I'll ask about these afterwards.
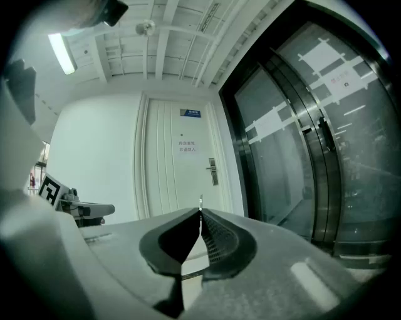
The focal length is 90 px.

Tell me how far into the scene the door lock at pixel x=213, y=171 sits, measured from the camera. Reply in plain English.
Somewhere near 110.9 centimetres.
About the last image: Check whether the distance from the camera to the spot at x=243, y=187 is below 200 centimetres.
yes
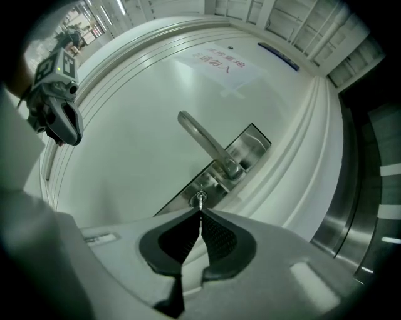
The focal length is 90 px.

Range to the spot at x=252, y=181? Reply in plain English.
Depth: 17.3 centimetres.
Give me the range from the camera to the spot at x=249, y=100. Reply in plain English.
Around 21.3 centimetres.
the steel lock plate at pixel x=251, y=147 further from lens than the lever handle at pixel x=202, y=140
yes
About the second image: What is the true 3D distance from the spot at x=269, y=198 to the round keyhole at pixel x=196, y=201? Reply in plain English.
My estimate is 13.8 centimetres.
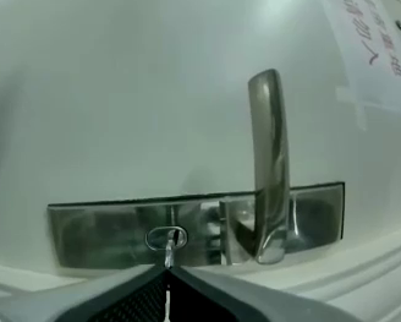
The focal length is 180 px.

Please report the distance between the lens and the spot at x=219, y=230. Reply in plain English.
About 16.5 centimetres.
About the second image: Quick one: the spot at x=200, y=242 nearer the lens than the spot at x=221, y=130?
yes
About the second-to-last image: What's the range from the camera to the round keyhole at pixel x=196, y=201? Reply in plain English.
Estimated at 17.2 centimetres.
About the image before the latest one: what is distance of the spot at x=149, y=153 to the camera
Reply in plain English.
The depth is 19.9 centimetres.
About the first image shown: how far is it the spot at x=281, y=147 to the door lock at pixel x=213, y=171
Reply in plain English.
That's roughly 78.1 centimetres.
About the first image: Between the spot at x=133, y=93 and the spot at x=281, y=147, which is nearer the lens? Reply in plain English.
It looks like the spot at x=281, y=147 is nearer.
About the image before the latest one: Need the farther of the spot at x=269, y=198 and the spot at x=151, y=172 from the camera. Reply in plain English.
The spot at x=151, y=172, by depth.
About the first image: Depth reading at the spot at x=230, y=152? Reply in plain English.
Roughly 123.6 centimetres.
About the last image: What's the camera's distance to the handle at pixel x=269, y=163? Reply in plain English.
It's roughly 11.6 centimetres from the lens.
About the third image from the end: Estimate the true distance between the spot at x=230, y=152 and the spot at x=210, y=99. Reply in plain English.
roughly 88.2 centimetres
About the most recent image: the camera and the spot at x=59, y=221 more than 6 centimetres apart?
yes
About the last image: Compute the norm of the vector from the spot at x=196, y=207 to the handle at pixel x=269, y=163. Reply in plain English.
Roughly 8.0 centimetres in a straight line.
